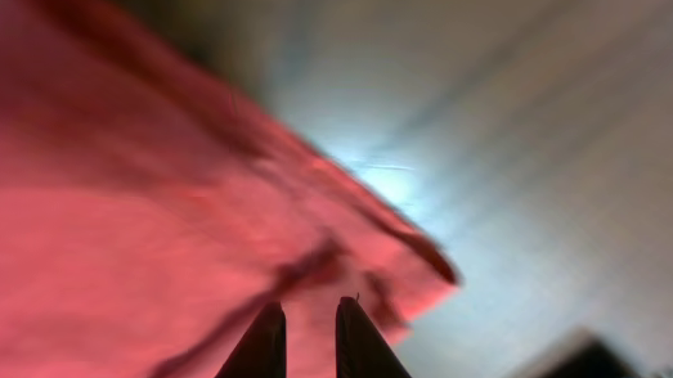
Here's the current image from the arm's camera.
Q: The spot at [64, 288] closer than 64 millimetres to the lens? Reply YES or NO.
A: NO
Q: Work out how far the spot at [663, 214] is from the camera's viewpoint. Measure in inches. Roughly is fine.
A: roughly 7 inches
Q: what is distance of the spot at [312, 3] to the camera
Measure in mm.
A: roughly 107 millimetres
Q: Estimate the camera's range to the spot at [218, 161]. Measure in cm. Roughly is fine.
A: roughly 12 centimetres
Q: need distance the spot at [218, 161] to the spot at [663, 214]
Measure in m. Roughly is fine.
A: roughly 0.18 metres
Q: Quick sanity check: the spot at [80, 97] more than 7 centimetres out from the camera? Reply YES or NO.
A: YES
